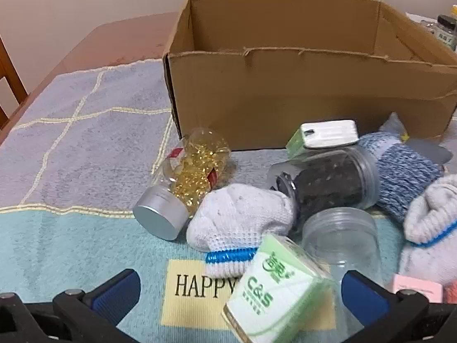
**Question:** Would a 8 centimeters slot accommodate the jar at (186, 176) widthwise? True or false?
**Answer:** true

